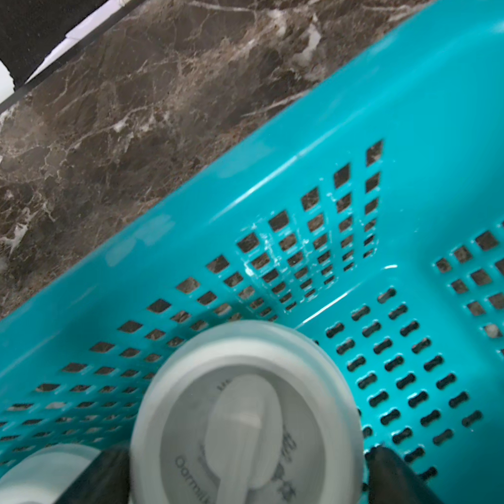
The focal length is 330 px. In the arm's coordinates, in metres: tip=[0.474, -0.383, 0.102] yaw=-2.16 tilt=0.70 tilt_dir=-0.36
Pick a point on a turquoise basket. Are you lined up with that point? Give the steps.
Turquoise basket: pixel (470, 214)
Going straight down, the gripper lands at: (248, 461)
Error right in the image ≈ 0.078 m
Error up in the image ≈ 0.074 m
Image right, in the arm's axes = (cos(yaw), sin(yaw)) = (cos(-2.16), sin(-2.16)) = (-0.556, -0.831)
Image up, in the arm's axes = (-sin(yaw), cos(yaw)) = (0.831, -0.556)
Move = error right × image right + error up × image up = 0.078 × (-0.556, -0.831) + 0.074 × (0.831, -0.556) = (0.018, -0.106) m
Target = tip + move = (0.474, -0.383) + (0.018, -0.106) = (0.492, -0.489) m
Length of the move = √(0.018² + (-0.106)²) = 0.108 m
Lined up (within 0.02 m)? 0.108 ≥ 0.02, so no
